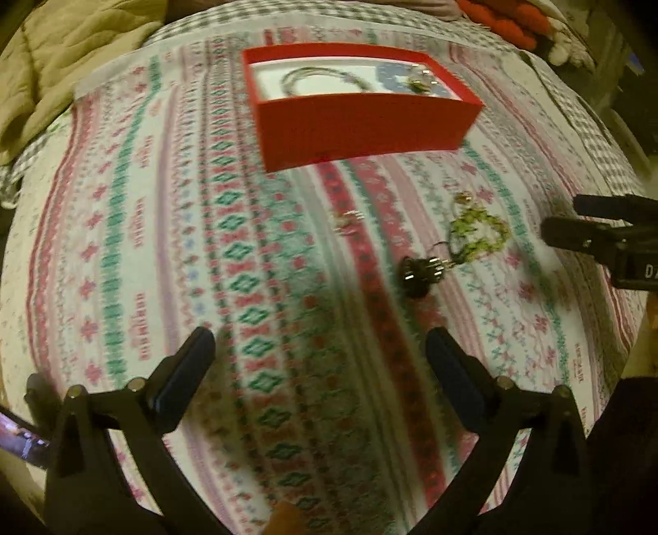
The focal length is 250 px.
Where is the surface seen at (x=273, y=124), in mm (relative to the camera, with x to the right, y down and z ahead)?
(-25, -75, 125)

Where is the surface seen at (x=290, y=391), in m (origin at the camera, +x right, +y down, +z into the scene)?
(-0.014, 0.063, 0.108)

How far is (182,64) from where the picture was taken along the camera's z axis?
8.55 inches

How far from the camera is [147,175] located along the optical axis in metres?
0.151

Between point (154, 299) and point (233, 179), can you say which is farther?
point (233, 179)

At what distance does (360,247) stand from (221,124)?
14.9cm

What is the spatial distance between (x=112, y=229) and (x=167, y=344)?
0.315 feet

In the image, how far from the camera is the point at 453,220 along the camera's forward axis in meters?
0.157

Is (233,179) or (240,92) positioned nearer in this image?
(233,179)

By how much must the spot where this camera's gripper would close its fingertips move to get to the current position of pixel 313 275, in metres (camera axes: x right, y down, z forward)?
(-0.003, -0.026, 0.005)

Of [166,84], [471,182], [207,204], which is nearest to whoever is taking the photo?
[207,204]

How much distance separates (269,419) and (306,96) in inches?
6.44

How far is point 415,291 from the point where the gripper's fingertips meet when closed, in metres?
0.057

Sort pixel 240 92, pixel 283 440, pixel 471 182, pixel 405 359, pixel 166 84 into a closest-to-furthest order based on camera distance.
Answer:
pixel 283 440 → pixel 405 359 → pixel 471 182 → pixel 240 92 → pixel 166 84

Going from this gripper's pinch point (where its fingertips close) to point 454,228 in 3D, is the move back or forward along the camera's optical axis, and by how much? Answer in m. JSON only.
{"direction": "forward", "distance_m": 0.024}

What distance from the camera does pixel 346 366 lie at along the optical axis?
117 mm

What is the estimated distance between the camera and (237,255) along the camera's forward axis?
0.134 metres

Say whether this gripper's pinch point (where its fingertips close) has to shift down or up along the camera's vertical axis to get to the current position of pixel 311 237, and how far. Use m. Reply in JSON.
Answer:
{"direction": "up", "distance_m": 0.047}

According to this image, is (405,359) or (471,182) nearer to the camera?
(405,359)

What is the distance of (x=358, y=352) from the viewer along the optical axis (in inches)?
4.77

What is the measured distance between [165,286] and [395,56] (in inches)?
10.49

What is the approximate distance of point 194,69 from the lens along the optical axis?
226mm

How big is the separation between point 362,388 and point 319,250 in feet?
0.254

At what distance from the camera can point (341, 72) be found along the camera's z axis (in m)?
0.164

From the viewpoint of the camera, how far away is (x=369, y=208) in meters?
0.154

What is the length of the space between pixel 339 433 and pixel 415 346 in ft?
0.197

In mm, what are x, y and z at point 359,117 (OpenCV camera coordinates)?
(25, -88, 138)
